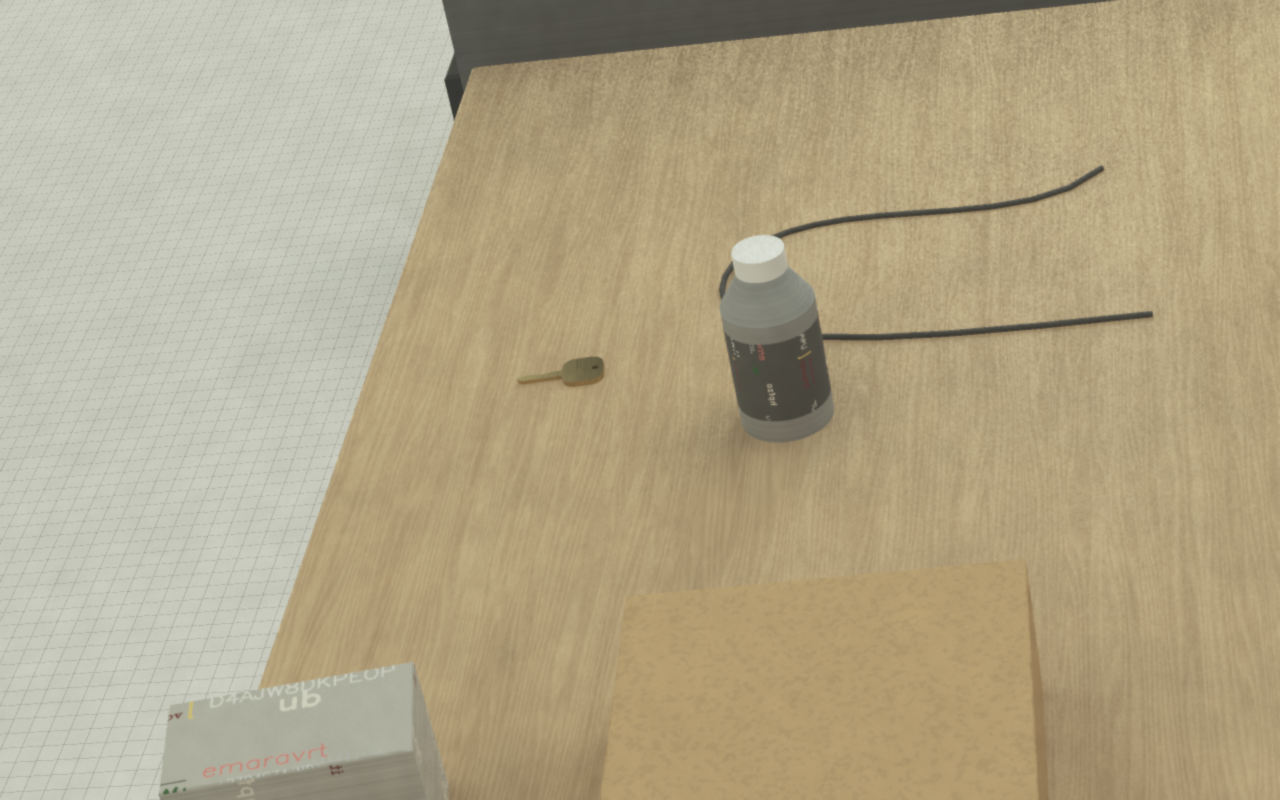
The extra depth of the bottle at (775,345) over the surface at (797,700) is 28 centimeters.
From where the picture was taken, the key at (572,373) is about 178 centimeters away.
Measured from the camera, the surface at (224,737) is 142 centimeters away.
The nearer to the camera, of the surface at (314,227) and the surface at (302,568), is the surface at (302,568).
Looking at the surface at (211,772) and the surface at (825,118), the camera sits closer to the surface at (211,772).
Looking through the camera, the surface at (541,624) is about 159 centimeters away.
